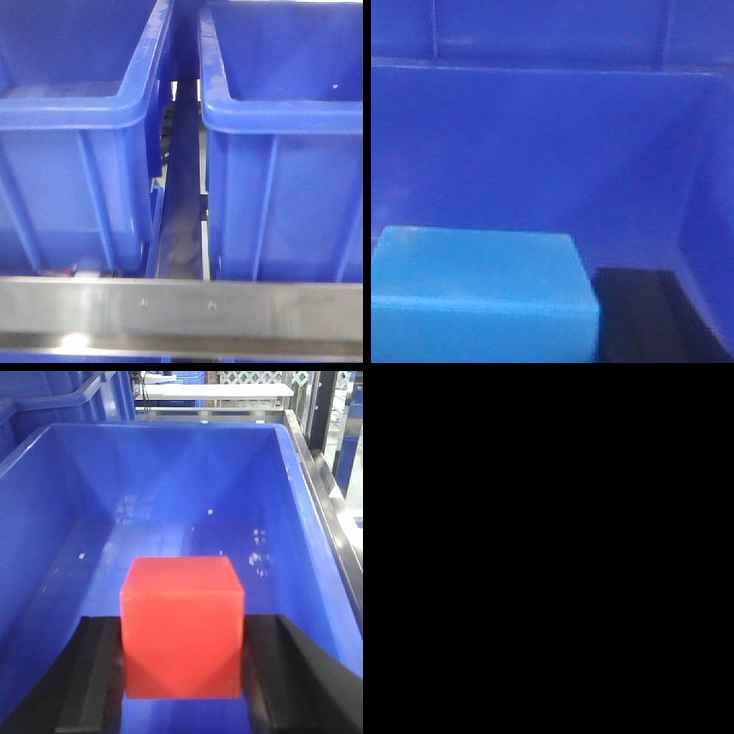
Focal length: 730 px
The distance from the camera to pixel x=420, y=126 is 58.3 centimetres.
For pixel x=705, y=119 versus pixel x=502, y=246, the deeper object is pixel x=705, y=119.
From the lens, the large blue bin at x=518, y=149 is about 60.7 centimetres away.
Along the camera's viewing axis, pixel x=371, y=192 is 60.4 centimetres out.
From the lens, pixel x=576, y=58 is about 60.8 centimetres away.
Relative to the camera, pixel x=466, y=323 sits at a depth of 10.4 centimetres.
A string stretched from pixel x=549, y=320 to the large blue bin at x=518, y=149 would measure 50.5 centimetres.
The distance from the camera to pixel x=549, y=320 comes out to 10.5 centimetres.
